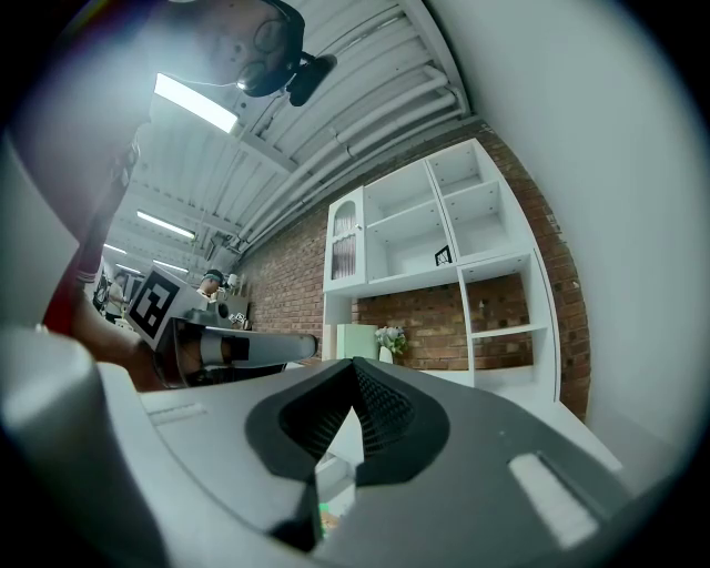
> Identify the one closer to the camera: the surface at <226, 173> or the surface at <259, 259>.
surface at <226, 173>
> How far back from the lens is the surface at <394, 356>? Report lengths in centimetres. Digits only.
93
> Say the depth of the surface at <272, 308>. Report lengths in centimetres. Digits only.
200
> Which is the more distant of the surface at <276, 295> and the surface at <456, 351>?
surface at <276, 295>
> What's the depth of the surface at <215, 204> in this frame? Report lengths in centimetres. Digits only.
230
